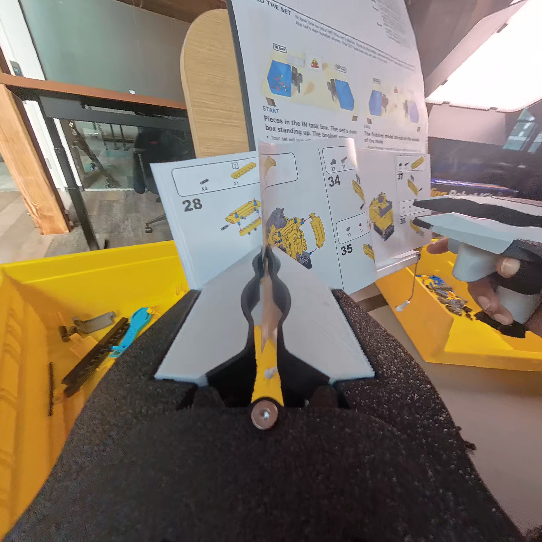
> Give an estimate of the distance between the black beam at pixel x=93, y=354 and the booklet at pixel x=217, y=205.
25.6 cm.
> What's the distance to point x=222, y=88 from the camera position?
16.4 cm.
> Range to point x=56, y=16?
215.7 cm.
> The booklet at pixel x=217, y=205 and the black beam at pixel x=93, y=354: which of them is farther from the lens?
The black beam.
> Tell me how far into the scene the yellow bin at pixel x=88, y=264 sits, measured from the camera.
29.2 cm.
